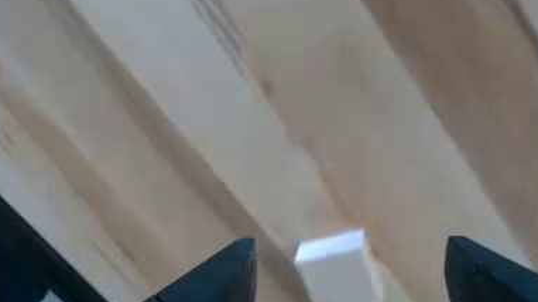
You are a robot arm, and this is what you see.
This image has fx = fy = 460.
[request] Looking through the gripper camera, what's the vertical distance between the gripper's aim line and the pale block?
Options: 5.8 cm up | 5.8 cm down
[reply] 5.8 cm down
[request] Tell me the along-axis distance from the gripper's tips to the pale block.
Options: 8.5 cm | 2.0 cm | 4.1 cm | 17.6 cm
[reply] 8.5 cm
